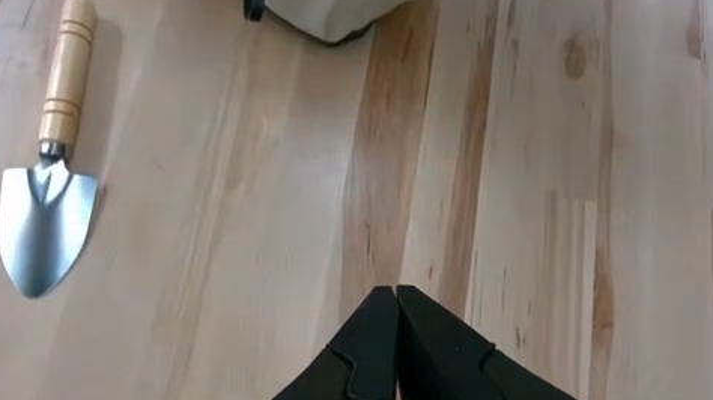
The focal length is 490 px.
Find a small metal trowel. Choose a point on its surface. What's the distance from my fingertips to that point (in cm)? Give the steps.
Where the fingertips would meet: at (394, 317), depth ≈ 11.0 cm
Small metal trowel: at (47, 203), depth ≈ 26.1 cm
Forward = object depth − fingertip depth = 26.1 − 11.0 = 15.1 cm
Right of the fingertips ≈ -17.3 cm
Down from the fingertips ≈ -3.5 cm
Total distance = √(forward² + right² + down²) = √(15.1² + (-17.3)² + (-3.5)²) = 23.2 cm
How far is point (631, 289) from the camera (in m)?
0.324
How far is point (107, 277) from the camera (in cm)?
26.1
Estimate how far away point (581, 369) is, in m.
0.303
